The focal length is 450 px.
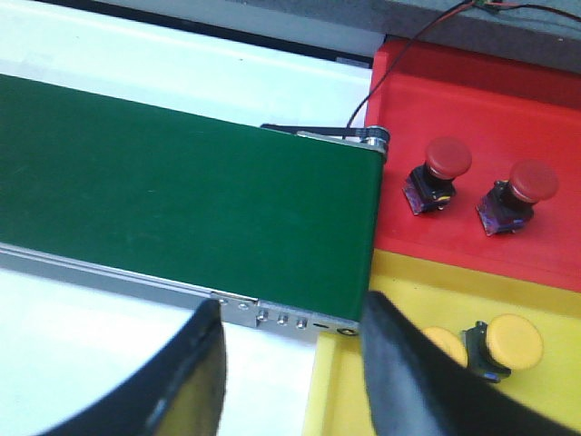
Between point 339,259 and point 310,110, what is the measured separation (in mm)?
209

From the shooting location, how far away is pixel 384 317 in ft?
0.317

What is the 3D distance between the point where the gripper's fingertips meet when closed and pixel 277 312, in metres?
0.206

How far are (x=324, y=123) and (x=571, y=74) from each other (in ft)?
0.861

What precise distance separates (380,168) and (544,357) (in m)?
0.209

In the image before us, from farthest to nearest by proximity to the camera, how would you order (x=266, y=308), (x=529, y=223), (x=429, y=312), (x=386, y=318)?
(x=529, y=223), (x=429, y=312), (x=266, y=308), (x=386, y=318)

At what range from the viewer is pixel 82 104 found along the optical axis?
387 mm

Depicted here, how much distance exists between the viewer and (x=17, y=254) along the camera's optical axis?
342 millimetres

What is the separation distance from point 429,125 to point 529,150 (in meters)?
0.107

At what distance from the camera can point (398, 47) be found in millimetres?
489

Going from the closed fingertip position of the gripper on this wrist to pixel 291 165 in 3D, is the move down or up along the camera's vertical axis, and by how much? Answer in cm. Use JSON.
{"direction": "up", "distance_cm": 6.7}

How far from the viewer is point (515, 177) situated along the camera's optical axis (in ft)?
1.215

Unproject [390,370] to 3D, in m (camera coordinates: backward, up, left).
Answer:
(-0.077, -0.028, -0.018)

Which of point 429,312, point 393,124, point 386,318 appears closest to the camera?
point 386,318

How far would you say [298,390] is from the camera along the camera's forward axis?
0.356 metres

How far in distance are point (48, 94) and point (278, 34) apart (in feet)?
0.851

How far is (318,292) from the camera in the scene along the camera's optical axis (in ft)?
1.054

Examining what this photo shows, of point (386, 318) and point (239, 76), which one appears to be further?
point (239, 76)

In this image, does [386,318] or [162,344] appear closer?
[386,318]

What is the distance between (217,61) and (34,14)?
22.6 cm

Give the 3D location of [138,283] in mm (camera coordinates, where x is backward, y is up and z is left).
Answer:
(-339, -58, 113)

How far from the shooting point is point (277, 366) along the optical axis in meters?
0.364

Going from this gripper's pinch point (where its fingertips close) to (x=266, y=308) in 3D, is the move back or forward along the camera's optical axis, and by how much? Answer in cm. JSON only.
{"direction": "forward", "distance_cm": 20.1}

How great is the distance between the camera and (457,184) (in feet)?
1.485

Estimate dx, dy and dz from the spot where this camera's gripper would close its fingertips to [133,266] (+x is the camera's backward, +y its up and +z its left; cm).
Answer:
(-20.7, -1.1, 11.4)

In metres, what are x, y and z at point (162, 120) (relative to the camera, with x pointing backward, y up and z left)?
(-0.384, 0.075, 0.107)

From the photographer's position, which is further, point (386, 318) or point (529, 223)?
point (529, 223)
